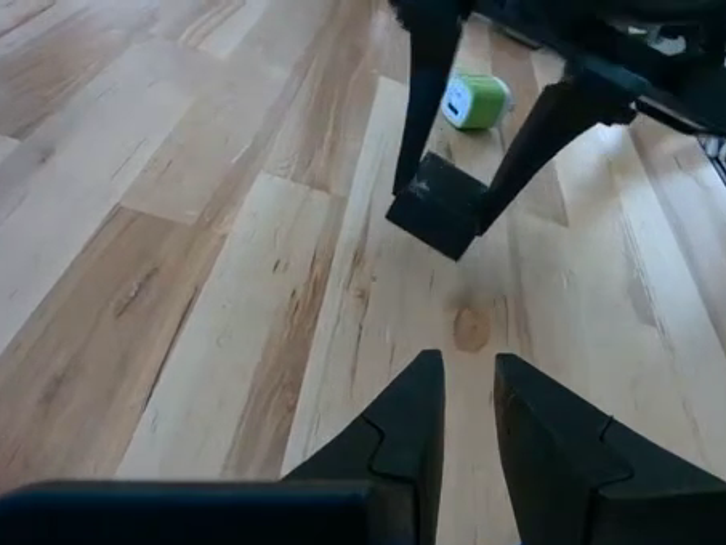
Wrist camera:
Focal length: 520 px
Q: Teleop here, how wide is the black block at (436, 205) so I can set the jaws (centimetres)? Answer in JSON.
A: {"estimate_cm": 3.2}
